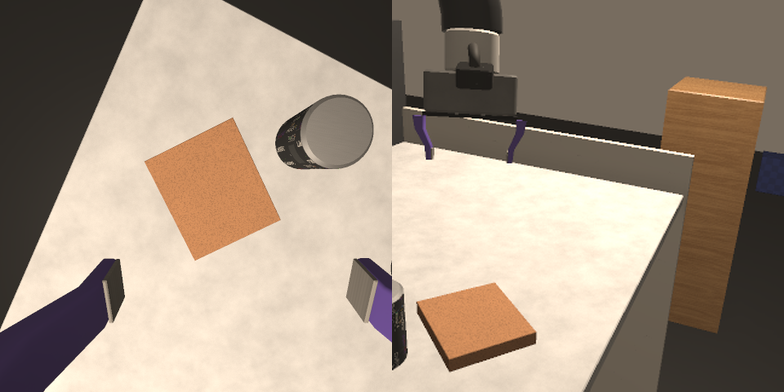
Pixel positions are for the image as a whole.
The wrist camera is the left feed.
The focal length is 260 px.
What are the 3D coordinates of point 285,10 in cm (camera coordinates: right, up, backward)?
(38.9, 80.2, -111.0)

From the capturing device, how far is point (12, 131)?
1.228 metres

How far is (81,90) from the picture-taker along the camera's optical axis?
119.2 centimetres

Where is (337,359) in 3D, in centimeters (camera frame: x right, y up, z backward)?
(21.9, -25.3, -39.0)

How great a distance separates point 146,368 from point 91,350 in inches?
3.46

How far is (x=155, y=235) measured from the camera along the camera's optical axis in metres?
0.386

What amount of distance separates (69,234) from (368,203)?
0.436 meters

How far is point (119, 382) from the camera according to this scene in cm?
41.3

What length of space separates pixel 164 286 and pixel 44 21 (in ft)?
4.372

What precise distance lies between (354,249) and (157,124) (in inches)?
13.36

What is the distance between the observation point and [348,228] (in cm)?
36.9

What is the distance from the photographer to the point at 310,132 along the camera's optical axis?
0.831ft

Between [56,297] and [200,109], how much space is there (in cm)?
34.9

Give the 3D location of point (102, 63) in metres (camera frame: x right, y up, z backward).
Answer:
(-0.410, 0.586, -1.176)

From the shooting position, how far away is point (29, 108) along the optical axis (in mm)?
1213

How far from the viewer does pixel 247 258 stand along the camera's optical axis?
382 millimetres

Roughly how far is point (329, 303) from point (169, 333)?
247mm

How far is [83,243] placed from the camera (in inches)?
15.46
